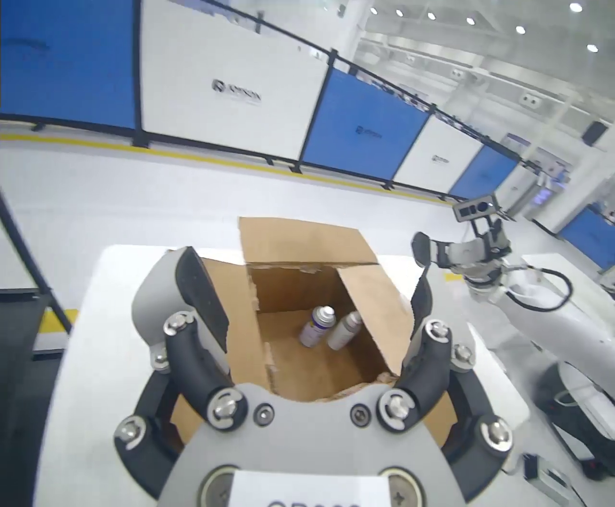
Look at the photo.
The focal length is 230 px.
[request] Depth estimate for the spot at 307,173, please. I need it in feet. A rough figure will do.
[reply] around 9 feet
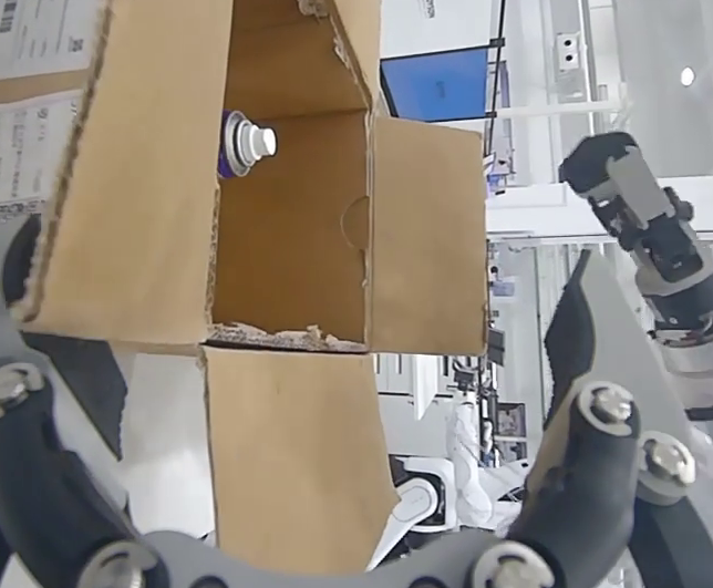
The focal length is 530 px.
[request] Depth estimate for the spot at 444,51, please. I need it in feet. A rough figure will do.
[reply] around 13 feet
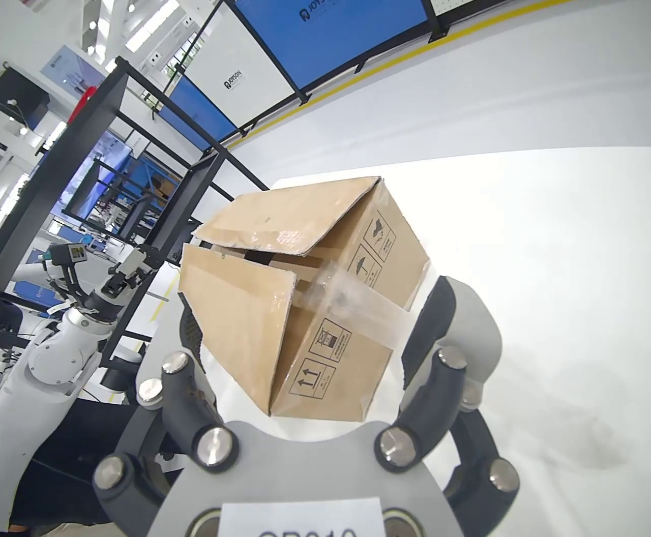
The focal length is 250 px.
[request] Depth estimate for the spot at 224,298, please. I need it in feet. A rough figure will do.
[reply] around 1 foot
